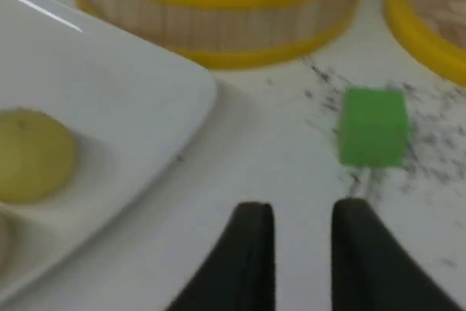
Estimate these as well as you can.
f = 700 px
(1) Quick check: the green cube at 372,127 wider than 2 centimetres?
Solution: Yes.
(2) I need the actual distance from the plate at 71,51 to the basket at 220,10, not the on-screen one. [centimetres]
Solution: 10.7
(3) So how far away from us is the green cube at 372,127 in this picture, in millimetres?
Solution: 396
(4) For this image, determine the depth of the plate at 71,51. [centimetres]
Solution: 47.2
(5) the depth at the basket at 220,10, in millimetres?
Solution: 446
